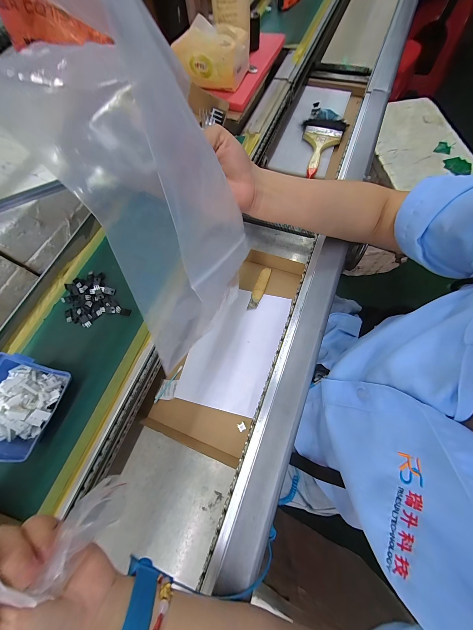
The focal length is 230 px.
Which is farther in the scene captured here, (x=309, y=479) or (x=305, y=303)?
(x=309, y=479)

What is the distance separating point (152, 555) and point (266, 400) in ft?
0.94

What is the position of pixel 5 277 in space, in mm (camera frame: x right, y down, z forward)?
(-361, -59, 360)

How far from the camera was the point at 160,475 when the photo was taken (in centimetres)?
36.3

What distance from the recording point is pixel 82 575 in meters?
0.17

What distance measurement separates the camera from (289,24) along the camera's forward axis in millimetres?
773

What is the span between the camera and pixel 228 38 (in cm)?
43.2

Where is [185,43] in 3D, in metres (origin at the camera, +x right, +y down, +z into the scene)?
(-0.098, -0.524, 0.443)

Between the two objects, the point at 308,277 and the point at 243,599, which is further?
the point at 308,277

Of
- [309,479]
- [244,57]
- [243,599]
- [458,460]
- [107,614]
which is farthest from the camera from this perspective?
[244,57]

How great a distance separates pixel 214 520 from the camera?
13.29 inches

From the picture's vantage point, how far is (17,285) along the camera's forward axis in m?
0.38

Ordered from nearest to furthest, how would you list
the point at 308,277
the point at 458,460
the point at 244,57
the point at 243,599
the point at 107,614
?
1. the point at 458,460
2. the point at 107,614
3. the point at 243,599
4. the point at 308,277
5. the point at 244,57

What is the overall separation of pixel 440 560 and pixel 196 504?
0.30 m

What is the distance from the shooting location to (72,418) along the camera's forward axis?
0.998 ft

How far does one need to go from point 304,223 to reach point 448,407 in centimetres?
24.2

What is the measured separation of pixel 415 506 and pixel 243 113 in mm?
666

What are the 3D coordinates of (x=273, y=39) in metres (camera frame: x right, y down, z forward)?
(0.090, -0.667, 0.554)

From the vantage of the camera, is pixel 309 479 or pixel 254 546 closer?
pixel 254 546

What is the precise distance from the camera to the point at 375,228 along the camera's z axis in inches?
12.37

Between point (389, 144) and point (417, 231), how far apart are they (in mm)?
819

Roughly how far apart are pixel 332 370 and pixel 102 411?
29.5 centimetres

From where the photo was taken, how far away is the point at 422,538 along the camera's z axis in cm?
16.3
